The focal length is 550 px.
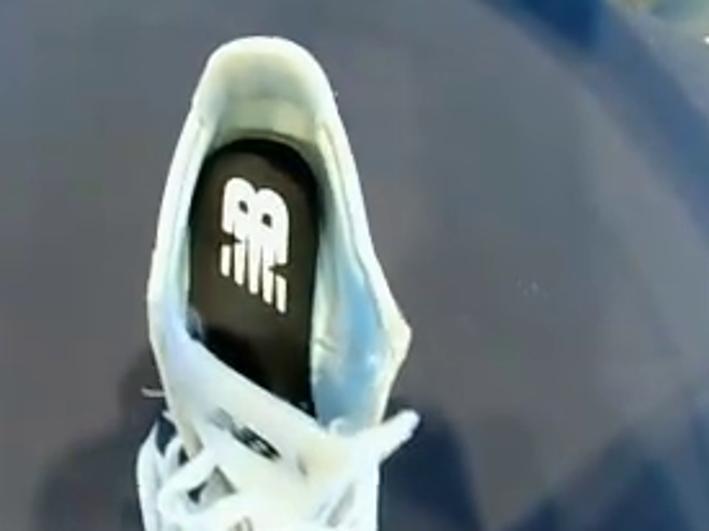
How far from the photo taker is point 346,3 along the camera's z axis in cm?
34.2

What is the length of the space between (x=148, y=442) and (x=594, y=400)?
0.251 m

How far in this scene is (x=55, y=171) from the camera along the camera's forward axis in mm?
275

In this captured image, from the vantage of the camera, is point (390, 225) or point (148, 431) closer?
point (148, 431)

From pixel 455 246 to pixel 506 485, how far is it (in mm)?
135

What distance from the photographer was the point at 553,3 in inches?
15.12

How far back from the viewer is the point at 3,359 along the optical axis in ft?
0.792

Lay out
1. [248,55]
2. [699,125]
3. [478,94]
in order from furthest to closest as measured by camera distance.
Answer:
[699,125] > [478,94] > [248,55]

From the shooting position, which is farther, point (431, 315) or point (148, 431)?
point (431, 315)

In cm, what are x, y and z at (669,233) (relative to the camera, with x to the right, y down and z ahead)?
(22.4, -3.3, 34.3)

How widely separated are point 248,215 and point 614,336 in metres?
0.229

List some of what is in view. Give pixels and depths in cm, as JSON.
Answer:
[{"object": "black insole", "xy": [251, 248], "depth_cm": 23.5}]

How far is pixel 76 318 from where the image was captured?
0.837 feet

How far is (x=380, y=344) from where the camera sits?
0.172 m

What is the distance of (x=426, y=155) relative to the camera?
31.8 cm

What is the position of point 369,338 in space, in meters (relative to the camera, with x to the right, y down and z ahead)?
(0.005, 0.024, 0.178)

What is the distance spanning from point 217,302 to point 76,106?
0.168 metres

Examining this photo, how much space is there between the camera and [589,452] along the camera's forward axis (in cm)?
28.8
